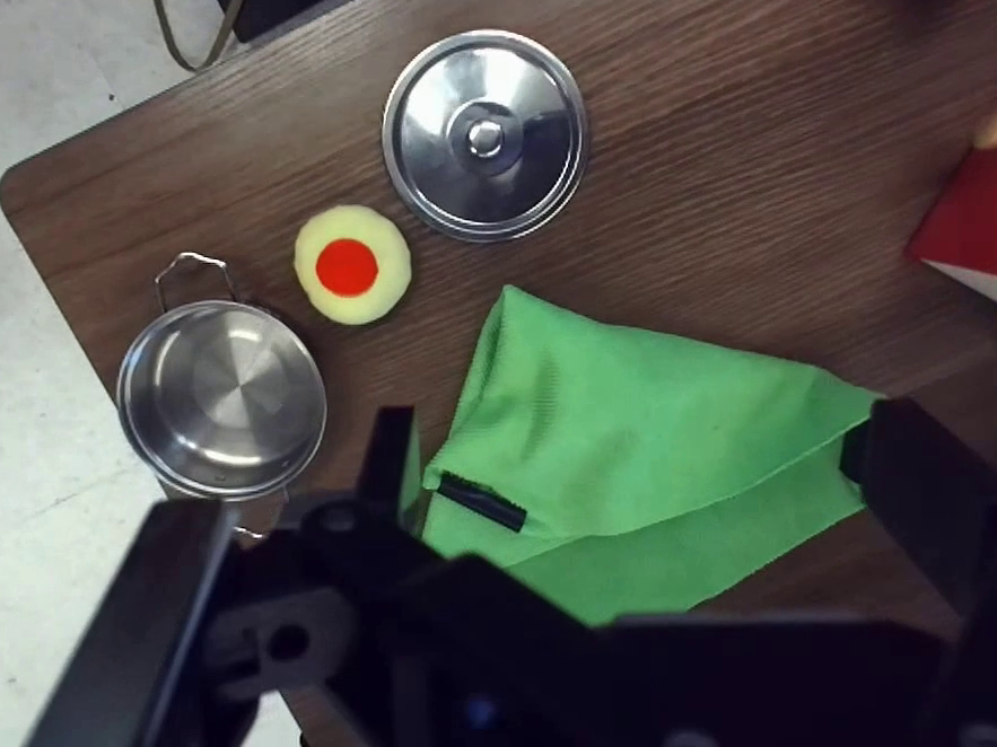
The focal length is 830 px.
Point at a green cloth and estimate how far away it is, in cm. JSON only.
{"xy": [658, 438], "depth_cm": 39.5}
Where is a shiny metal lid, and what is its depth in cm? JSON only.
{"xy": [483, 133], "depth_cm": 38.4}
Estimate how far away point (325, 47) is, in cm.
38.5
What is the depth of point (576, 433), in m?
0.393
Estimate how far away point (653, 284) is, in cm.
40.7
